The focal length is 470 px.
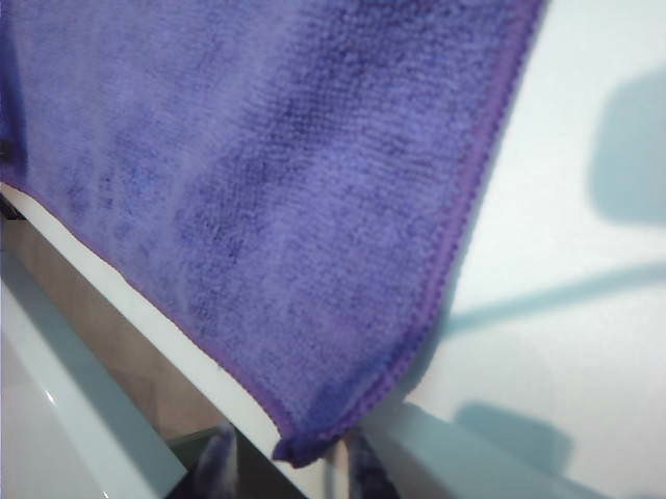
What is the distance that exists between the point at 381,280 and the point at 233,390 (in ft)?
0.26

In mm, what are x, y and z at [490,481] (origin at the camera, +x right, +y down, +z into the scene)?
(31, 48, 98)

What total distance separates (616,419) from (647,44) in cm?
6.2

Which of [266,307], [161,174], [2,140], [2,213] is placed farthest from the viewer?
[2,213]

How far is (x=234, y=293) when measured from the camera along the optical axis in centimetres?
13.2

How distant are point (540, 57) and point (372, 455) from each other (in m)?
0.08

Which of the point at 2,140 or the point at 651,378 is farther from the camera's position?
the point at 2,140

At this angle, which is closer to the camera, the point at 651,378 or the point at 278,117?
the point at 651,378

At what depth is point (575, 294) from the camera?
0.09 meters

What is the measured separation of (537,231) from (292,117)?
0.06m

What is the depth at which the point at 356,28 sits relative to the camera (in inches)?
3.71

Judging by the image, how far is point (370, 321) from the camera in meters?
0.11

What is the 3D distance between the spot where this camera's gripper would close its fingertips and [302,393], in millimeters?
24

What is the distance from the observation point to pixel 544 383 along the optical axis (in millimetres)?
89

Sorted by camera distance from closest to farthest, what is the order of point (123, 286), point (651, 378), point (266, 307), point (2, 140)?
point (651, 378)
point (266, 307)
point (123, 286)
point (2, 140)

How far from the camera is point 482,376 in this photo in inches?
3.83

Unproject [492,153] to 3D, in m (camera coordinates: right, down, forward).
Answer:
(0.029, -0.018, 0.091)

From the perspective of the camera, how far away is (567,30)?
0.08 m

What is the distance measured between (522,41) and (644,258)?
4.2cm

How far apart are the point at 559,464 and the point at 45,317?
1.014 feet

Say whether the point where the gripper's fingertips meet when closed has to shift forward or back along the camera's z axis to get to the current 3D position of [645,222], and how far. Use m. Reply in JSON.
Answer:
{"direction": "back", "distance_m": 0.019}

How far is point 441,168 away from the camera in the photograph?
9.3 cm

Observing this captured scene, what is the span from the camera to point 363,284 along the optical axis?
0.10 m

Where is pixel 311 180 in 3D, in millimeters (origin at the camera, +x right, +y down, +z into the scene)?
(-6, -16, 110)

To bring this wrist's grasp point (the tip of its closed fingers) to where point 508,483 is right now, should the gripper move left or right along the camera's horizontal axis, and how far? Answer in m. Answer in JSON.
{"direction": "right", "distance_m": 0.043}

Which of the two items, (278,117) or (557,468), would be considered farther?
(278,117)

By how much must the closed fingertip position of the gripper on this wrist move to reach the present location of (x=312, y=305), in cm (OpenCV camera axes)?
(0.3, -2.3, 1.9)
